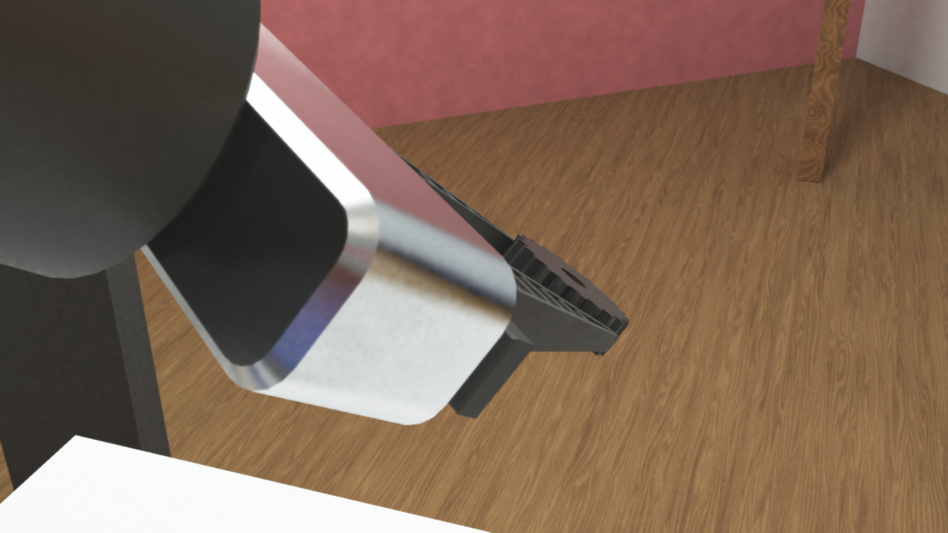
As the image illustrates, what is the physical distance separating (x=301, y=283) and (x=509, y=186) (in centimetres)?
281.3

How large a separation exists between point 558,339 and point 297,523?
0.859 feet

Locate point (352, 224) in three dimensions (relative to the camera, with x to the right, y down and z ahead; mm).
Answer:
(-15, -5, 126)

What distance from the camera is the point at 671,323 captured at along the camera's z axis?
227.9 cm

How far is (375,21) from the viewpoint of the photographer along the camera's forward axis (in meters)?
3.181

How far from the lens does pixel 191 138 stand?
134 mm

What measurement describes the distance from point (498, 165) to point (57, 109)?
2.956m

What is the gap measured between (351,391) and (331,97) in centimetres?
6.1

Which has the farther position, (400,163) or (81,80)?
(400,163)

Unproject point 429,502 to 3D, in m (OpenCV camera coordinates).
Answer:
(-0.076, 0.401, 1.774)

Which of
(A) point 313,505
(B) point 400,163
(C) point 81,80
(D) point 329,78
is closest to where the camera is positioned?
(C) point 81,80

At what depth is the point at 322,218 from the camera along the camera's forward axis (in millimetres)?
128

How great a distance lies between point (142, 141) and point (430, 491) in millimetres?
1718

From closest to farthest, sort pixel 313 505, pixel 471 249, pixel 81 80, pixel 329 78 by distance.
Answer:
1. pixel 81 80
2. pixel 471 249
3. pixel 313 505
4. pixel 329 78

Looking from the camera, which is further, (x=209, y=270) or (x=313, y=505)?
(x=313, y=505)

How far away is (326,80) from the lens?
3.205 metres

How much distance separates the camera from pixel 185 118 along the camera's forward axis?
13.2 centimetres

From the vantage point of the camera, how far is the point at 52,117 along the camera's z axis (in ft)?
0.395

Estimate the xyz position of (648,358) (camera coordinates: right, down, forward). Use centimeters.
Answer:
(36.0, 19.0, 215.7)

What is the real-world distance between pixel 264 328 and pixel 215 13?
0.041m

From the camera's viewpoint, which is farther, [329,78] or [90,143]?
[329,78]

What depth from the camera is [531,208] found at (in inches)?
110.23

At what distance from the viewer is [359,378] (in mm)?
137
